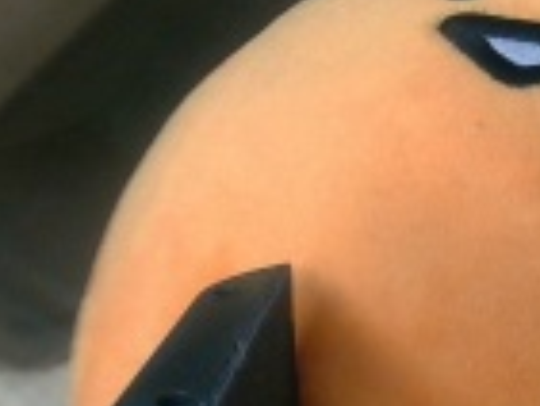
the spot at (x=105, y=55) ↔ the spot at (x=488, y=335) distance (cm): 13.9
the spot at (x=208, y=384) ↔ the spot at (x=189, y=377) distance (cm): 0.3
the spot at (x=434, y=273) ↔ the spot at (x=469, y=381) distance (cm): 1.5
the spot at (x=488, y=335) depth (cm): 10.0
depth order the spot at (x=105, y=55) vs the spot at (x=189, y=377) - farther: spot at (x=105, y=55)
